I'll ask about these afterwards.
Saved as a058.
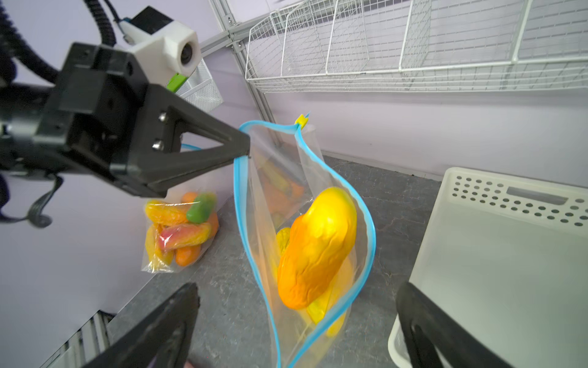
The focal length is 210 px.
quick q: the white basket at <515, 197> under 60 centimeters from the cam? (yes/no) yes
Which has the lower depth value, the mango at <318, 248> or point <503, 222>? the mango at <318, 248>
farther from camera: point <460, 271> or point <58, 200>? point <58, 200>
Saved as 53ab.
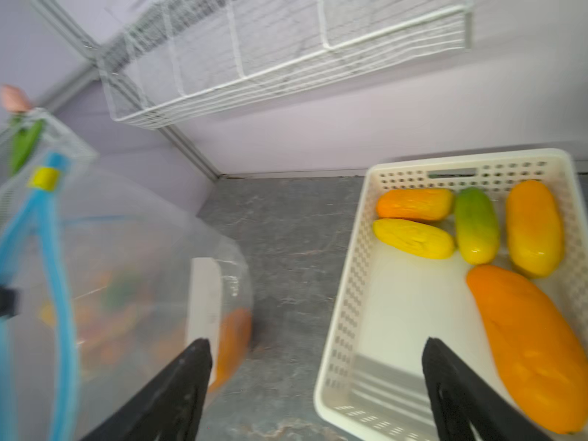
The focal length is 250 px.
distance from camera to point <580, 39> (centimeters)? around 23.8 centimeters
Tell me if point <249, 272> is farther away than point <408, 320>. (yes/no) yes
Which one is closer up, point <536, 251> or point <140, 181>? point <536, 251>
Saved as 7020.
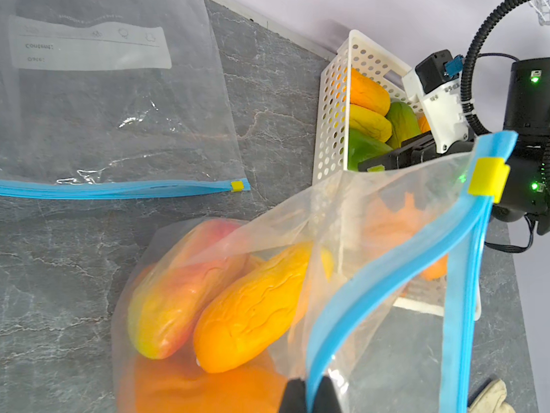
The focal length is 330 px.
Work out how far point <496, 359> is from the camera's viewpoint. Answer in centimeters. around 57.2 centimeters
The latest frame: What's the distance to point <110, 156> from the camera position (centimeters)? around 34.5 centimeters
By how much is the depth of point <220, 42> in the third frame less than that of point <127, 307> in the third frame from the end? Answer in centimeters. 8.8 centimeters
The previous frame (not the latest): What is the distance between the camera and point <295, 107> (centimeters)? around 48.6 centimeters
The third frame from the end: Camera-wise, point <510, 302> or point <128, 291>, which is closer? point <510, 302>
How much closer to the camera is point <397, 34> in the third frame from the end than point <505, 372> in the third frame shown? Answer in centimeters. 19.7 centimeters
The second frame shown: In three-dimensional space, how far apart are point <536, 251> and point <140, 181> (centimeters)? around 82.3 centimeters
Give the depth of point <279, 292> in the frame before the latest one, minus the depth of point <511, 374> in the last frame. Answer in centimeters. -11.4 centimeters
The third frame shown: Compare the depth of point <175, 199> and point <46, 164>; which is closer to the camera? point <46, 164>
